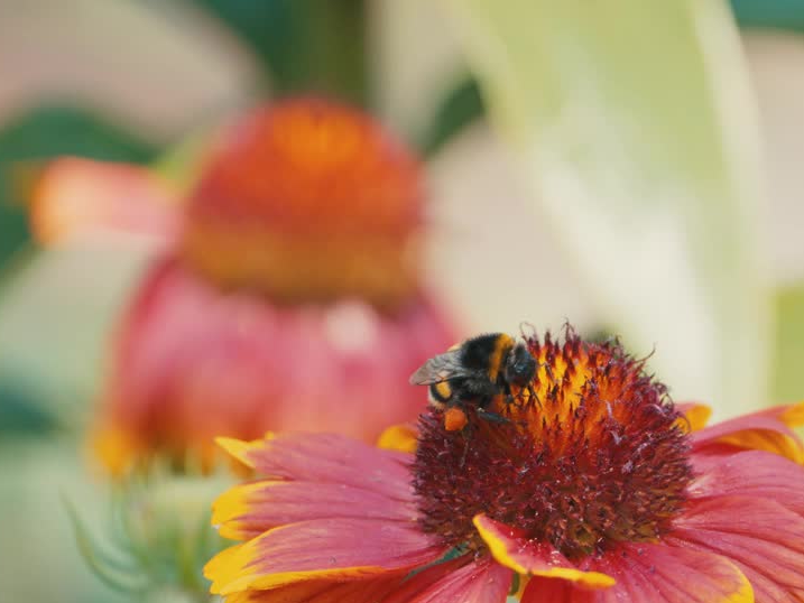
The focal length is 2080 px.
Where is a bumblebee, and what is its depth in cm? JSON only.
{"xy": [476, 377], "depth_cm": 22.1}
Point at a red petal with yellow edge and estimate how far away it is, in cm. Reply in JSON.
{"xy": [321, 553], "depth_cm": 20.7}
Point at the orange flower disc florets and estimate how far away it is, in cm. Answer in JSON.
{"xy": [563, 454], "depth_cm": 22.5}
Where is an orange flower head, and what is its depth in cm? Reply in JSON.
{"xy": [573, 541], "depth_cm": 22.0}
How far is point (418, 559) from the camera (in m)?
0.213
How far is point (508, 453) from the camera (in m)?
0.225
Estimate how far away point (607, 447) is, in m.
0.227
